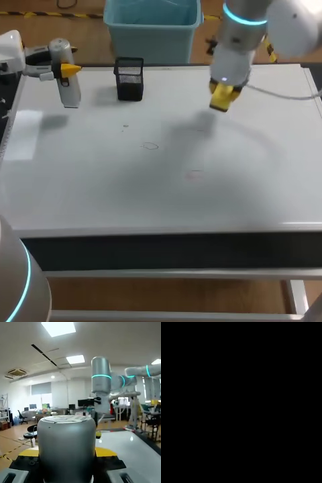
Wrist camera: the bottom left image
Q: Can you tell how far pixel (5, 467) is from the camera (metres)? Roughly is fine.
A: 0.9
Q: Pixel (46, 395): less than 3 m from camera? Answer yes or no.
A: no
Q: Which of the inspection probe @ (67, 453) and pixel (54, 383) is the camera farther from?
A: pixel (54, 383)
